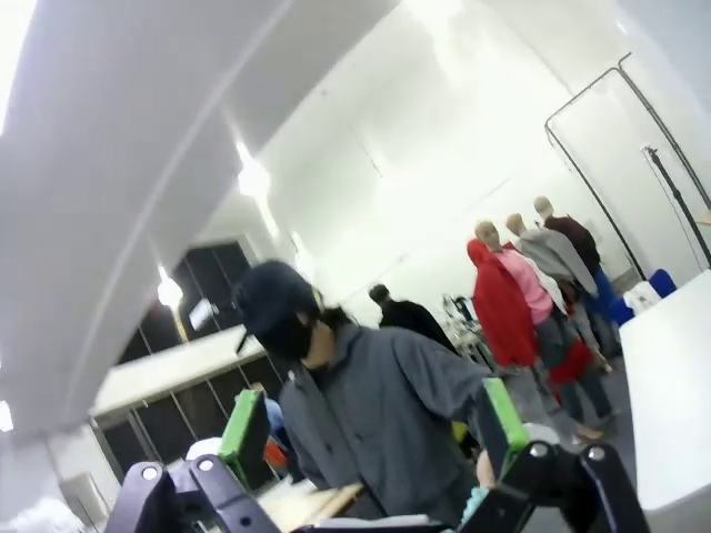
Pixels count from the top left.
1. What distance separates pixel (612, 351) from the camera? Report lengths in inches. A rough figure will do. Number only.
112
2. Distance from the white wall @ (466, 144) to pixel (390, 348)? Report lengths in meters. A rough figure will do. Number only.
5.26
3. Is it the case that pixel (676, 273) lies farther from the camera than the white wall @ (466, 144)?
No.
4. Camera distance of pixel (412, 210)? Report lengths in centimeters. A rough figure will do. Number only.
606
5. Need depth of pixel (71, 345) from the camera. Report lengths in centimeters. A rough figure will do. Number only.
282
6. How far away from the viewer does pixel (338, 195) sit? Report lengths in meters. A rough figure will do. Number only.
6.65
